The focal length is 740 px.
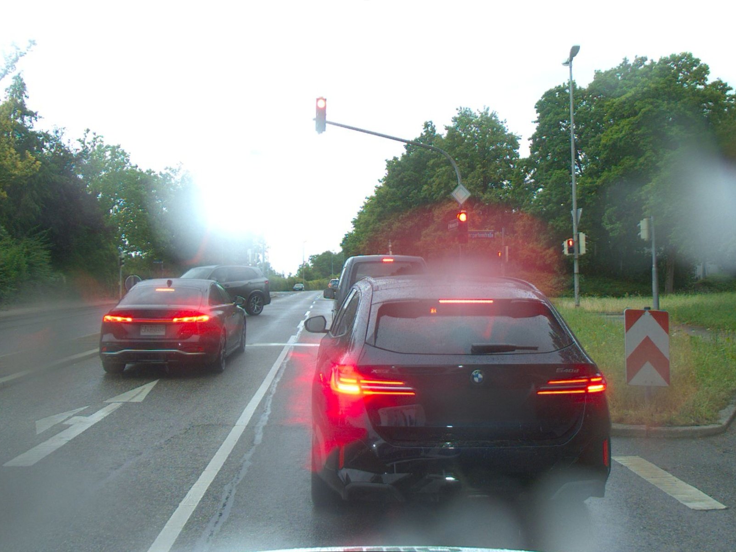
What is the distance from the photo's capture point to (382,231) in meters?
65.8

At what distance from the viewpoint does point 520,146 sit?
2389 inches

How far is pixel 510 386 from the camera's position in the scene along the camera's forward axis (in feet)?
13.7

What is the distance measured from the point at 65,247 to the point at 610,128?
33.4m

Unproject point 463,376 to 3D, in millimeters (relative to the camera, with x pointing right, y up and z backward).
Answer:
(539, -535, -4183)

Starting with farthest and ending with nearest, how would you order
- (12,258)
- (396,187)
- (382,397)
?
(396,187)
(12,258)
(382,397)

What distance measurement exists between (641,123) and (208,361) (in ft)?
141

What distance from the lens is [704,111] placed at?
43252mm

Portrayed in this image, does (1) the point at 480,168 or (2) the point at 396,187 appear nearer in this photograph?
(1) the point at 480,168

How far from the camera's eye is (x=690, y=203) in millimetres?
20429

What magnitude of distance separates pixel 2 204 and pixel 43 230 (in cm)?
345

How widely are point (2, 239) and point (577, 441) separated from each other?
118 ft

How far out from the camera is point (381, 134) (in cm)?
1983

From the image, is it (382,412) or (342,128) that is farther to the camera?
(342,128)

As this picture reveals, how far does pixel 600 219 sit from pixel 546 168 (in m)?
5.56

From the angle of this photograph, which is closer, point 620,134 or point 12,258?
point 12,258

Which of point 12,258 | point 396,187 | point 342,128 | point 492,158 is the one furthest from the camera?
point 396,187

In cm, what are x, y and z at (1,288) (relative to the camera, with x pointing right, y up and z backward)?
(-1596, -51, -3226)

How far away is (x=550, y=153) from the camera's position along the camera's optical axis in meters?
52.1

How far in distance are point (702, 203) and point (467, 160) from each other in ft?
131

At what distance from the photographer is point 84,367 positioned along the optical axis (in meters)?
10.6

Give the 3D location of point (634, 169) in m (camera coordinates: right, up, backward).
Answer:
(15.20, 5.81, -42.46)

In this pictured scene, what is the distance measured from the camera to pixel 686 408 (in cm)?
753
